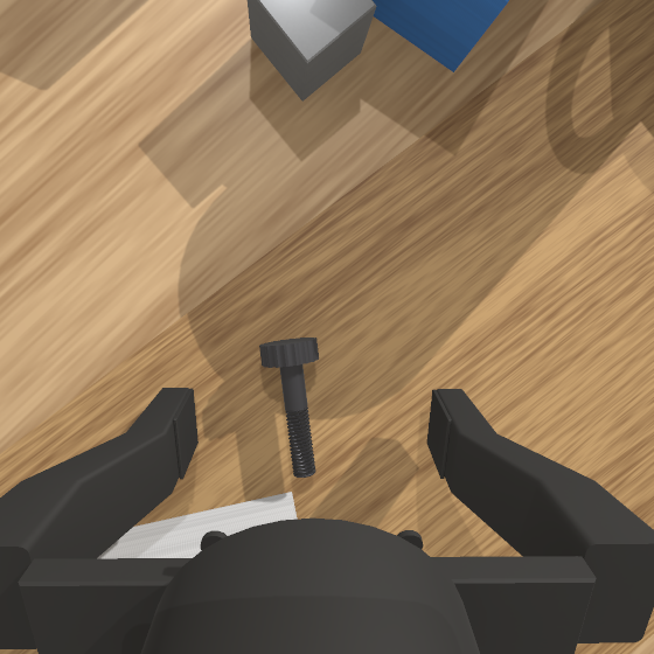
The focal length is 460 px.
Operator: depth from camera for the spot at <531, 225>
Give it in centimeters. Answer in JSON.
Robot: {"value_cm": 17.0}
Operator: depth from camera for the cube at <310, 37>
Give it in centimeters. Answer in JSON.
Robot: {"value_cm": 13.4}
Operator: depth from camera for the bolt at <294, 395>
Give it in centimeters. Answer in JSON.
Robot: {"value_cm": 15.1}
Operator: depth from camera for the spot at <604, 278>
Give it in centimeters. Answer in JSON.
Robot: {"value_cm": 17.5}
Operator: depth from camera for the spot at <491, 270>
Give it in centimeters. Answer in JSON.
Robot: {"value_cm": 17.0}
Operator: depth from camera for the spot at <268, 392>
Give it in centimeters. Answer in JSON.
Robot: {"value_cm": 16.4}
